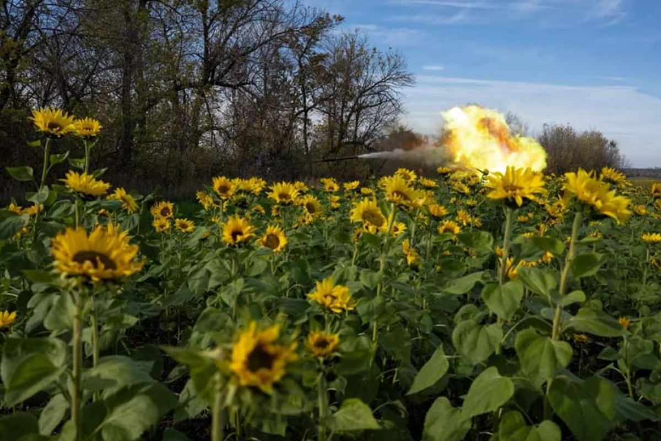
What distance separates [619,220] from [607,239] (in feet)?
11.4

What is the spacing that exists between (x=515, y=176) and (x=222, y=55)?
20.5 m

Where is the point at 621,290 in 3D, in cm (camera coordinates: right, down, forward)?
(247, 59, 452)

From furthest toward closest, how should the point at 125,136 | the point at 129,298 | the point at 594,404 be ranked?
1. the point at 125,136
2. the point at 129,298
3. the point at 594,404

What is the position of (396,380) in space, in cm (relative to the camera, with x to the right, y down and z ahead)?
(32, 78, 259)

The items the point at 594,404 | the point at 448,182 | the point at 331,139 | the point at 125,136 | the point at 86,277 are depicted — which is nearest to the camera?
the point at 86,277

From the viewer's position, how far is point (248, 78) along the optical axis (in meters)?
21.7

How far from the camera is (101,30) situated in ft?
44.9

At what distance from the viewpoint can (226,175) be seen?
717 inches

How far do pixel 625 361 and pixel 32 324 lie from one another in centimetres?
301

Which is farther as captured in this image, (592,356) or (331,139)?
(331,139)

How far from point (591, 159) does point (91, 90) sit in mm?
34637

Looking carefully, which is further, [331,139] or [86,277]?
[331,139]

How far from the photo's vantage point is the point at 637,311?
181 inches

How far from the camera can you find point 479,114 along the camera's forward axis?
11.8m

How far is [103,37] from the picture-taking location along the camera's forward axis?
13539mm

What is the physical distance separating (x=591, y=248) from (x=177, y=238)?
413 centimetres

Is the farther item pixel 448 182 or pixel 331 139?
pixel 331 139

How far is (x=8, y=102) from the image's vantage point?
1186cm

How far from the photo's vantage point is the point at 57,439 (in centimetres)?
150

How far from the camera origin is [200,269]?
106 inches

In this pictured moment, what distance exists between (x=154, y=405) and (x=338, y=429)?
541 millimetres

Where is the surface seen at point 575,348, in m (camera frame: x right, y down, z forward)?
(1.98, 1.04, 4.30)
